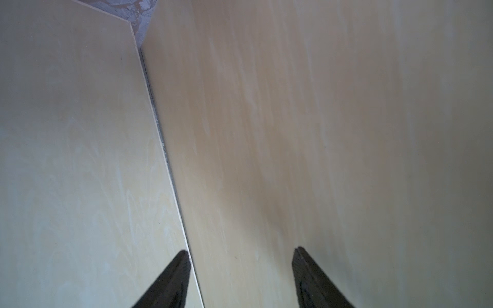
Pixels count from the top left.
Depth-wise, the point at (x=143, y=69) exceeds the point at (x=336, y=64) by 20.0 cm.
The 3D distance between the flat board near (x=67, y=159) and the point at (x=200, y=55) comes to 20.4 cm.
From the camera's viewpoint, the closer of the point at (x=200, y=55) and the flat board near (x=67, y=159) is the point at (x=200, y=55).
The point at (x=414, y=155) appears at a camera distance of 6.3 cm.
The distance of the point at (x=145, y=185) from the point at (x=143, y=69) is about 17.3 cm.
The camera is separated from the point at (x=48, y=204) by 19.3 cm.
